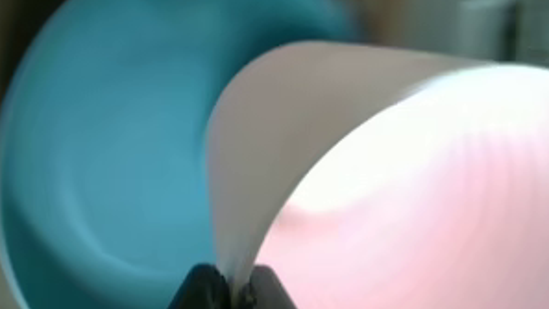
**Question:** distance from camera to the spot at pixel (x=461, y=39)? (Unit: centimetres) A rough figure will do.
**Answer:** 37 centimetres

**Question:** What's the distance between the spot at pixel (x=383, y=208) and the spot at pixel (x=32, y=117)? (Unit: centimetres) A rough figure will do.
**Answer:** 15 centimetres

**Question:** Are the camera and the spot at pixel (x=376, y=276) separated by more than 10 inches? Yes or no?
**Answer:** no

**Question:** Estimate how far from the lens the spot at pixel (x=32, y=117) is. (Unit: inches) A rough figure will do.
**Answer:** 9 inches

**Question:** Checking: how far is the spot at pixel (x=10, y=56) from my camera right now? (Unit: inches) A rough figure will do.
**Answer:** 10 inches

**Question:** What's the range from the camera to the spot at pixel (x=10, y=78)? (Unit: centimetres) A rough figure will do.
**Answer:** 25 centimetres

